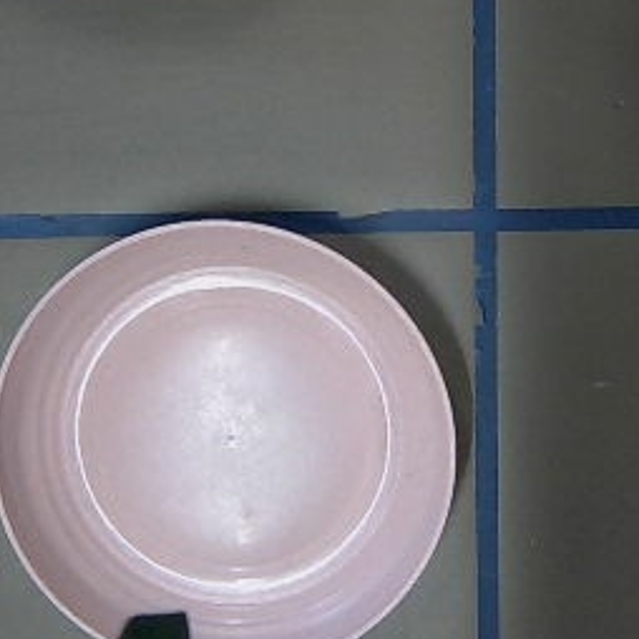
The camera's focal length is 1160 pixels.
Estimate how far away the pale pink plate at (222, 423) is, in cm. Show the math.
Actual size ≈ 20.5 cm
Edges: (3, 372), (444, 519)
Size in pixels = √((444 - 3)² + (519 - 372)²) = 465 px
Depth = focal length · actual size / size in pixels = 1160 · 20.5 / 465 = 51.1 cm
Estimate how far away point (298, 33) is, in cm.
50.5
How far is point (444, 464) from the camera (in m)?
0.515
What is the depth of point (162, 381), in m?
0.521
